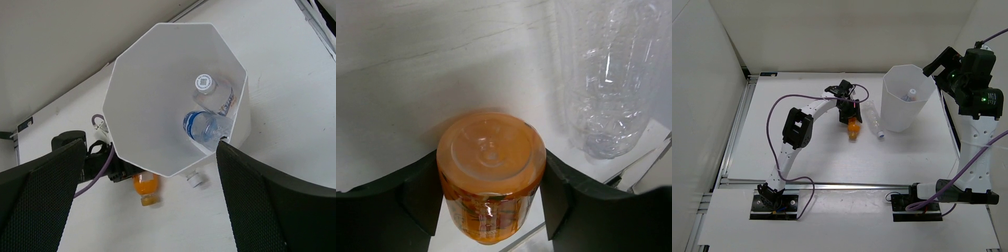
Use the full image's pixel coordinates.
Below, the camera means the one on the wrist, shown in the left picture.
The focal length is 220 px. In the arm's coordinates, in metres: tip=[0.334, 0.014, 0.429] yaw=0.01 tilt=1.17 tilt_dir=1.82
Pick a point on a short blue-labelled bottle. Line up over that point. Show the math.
Short blue-labelled bottle: pixel (204, 127)
Spot straight below the gripper: (209, 155)
Offset right in the picture: about -0.058 m
Offset up in the picture: about 0.068 m
Picture right, in the arm's axes = (cos(yaw), sin(yaw)) = (cos(0.01), sin(0.01)) = (1.000, 0.010)
Picture up, in the arm's axes = (-sin(yaw), cos(yaw)) = (-0.010, 1.000)
Move = offset right * picture right + offset up * picture up = -0.058 * (1.000, 0.010) + 0.068 * (-0.010, 1.000) = (-0.059, 0.067) m
Target = tip + move = (0.334, 0.014) + (-0.059, 0.067) = (0.275, 0.081) m
Length of the move = sqrt((-0.059)^2 + 0.067^2) = 0.089 m
Already lined up (within 0.02 m)? 0.089 >= 0.02, so no
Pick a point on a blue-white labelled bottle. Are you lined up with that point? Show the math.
Blue-white labelled bottle: pixel (215, 91)
Spot straight below the gripper: (209, 155)
Offset right in the picture: about -0.016 m, ignoring height (the point only appears right of the landing spot because of the viewpoint)
Offset up in the picture: about 0.116 m
Picture right, in the arm's axes = (cos(yaw), sin(yaw)) = (cos(0.01), sin(0.01)) = (1.000, 0.010)
Picture up, in the arm's axes = (-sin(yaw), cos(yaw)) = (-0.010, 1.000)
Move = offset right * picture right + offset up * picture up = -0.016 * (1.000, 0.010) + 0.116 * (-0.010, 1.000) = (-0.017, 0.116) m
Target = tip + move = (0.334, 0.014) + (-0.017, 0.116) = (0.317, 0.130) m
Length of the move = sqrt((-0.017)^2 + 0.116^2) = 0.117 m
Lined up (within 0.02 m)? 0.117 >= 0.02, so no
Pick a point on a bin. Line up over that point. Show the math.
Bin: pixel (148, 83)
Spot straight below the gripper: (209, 155)
Offset right in the picture: about -0.133 m
Offset up in the picture: about 0.142 m
Picture right, in the arm's axes = (cos(yaw), sin(yaw)) = (cos(0.01), sin(0.01)) = (1.000, 0.010)
Picture up, in the arm's axes = (-sin(yaw), cos(yaw)) = (-0.010, 1.000)
Move = offset right * picture right + offset up * picture up = -0.133 * (1.000, 0.010) + 0.142 * (-0.010, 1.000) = (-0.134, 0.141) m
Target = tip + move = (0.334, 0.014) + (-0.134, 0.141) = (0.200, 0.155) m
Length of the move = sqrt((-0.134)^2 + 0.141^2) = 0.195 m
Already lined up (within 0.02 m)? 0.195 >= 0.02, so no
